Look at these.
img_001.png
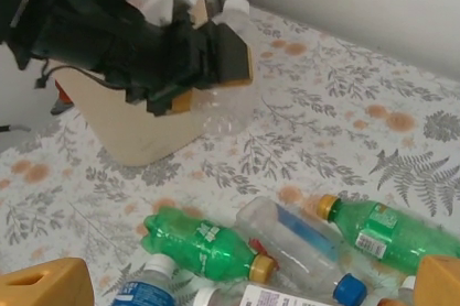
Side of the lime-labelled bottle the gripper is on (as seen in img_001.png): left
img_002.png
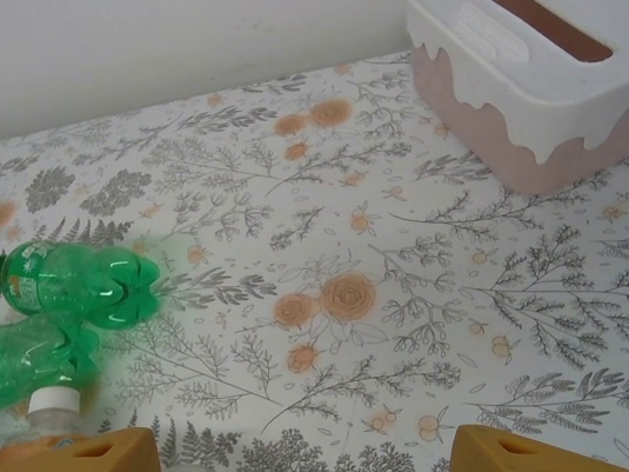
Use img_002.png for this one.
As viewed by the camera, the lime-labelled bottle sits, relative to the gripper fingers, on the left.
